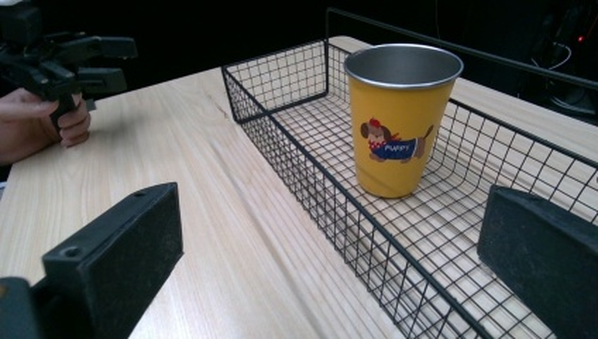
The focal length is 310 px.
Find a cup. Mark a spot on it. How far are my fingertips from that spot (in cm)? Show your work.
Where the fingertips would meet: at (322, 187), depth ≈ 11.2 cm
Cup: at (399, 117), depth ≈ 21.5 cm
Forward = object depth - fingertip depth = 21.5 - 11.2 = 10.3 cm
Right of the fingertips ≈ 6.2 cm
Down from the fingertips ≈ -4.3 cm
Straight-line distance = √(forward² + right² + down²) = √(10.3² + 6.2² + (-4.3)²) = 12.8 cm
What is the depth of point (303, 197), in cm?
29.1
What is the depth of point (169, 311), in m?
0.213
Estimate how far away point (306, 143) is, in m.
0.359
